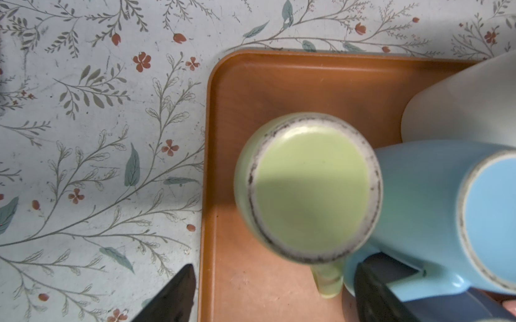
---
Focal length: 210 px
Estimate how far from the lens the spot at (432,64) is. around 18 centimeters
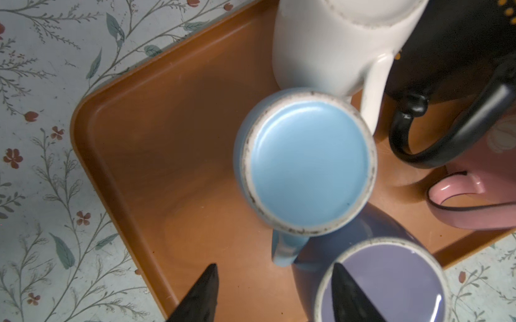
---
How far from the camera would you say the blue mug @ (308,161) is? around 9 centimeters
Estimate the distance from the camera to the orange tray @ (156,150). around 20 centimeters
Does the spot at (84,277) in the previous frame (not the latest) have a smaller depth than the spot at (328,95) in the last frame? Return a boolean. false
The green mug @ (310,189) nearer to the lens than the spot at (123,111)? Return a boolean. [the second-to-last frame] true
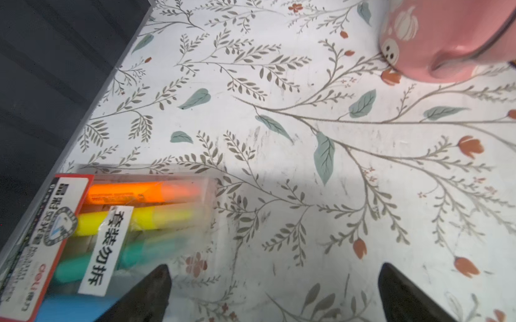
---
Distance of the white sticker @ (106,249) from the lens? around 15 centimeters
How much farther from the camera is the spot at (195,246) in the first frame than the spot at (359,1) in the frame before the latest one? 11 centimeters
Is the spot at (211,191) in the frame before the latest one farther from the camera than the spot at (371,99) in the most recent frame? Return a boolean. true
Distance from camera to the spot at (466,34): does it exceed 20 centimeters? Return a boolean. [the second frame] false
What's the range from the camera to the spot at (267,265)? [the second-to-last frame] around 20 centimeters
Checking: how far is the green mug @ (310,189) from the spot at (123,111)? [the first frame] around 19 centimeters
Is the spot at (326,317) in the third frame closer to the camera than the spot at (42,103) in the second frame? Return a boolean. true
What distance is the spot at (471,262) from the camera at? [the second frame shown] around 19 centimeters
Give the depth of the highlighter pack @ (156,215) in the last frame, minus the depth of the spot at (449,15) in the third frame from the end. -5 centimeters
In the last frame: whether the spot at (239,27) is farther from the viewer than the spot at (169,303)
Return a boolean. true
